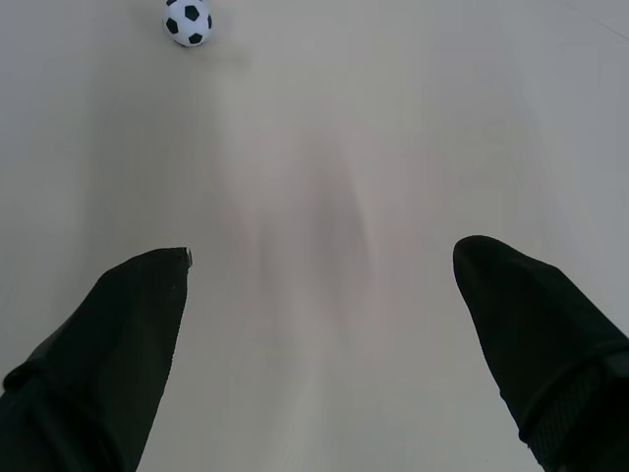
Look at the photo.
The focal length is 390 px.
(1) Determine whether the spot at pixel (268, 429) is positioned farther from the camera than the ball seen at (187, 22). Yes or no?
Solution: no
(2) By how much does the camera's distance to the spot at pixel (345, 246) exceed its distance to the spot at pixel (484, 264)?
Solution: 8.5 cm
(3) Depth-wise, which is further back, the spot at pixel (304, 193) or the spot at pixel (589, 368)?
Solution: the spot at pixel (304, 193)
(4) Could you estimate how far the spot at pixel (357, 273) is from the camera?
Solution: 16.6 cm
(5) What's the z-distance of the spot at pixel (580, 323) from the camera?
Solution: 6.2 cm
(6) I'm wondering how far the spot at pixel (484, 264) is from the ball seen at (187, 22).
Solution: 15.7 cm
